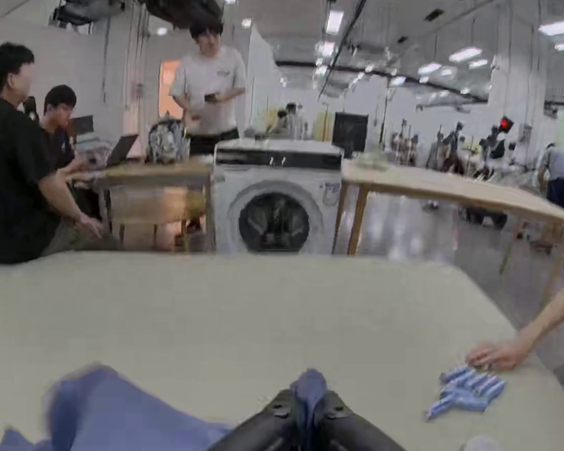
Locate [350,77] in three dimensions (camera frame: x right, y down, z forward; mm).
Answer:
(1713, -3969, 7048)

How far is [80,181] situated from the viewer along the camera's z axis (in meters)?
1.389

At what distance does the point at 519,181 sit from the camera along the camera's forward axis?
10.403 feet

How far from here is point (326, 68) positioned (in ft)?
23.183

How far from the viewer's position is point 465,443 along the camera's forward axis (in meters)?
0.296

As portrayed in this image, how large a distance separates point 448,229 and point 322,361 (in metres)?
3.417

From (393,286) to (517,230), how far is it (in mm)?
2117

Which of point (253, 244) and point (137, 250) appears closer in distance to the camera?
point (253, 244)

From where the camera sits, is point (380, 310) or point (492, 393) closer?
point (492, 393)

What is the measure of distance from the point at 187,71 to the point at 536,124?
21.600 ft

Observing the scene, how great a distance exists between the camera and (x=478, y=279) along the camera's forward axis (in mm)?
1984

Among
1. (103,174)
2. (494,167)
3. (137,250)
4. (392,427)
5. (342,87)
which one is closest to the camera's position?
(392,427)

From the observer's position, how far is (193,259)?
2.915 ft

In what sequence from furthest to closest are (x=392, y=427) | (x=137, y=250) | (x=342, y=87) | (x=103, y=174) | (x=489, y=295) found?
(x=342, y=87), (x=137, y=250), (x=489, y=295), (x=103, y=174), (x=392, y=427)

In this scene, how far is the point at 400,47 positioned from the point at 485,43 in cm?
226.0

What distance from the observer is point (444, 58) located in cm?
634.2

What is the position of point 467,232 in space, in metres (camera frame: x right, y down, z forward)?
(2.327, 0.029, 3.187)

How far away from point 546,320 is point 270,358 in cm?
59.9

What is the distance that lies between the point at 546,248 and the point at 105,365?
4.395 meters

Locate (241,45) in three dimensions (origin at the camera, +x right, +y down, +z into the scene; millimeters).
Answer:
(-911, -3834, 5505)

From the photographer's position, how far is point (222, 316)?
610 mm

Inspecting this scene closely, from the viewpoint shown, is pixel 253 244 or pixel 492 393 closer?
pixel 492 393

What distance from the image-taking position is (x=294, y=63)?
712.3 cm
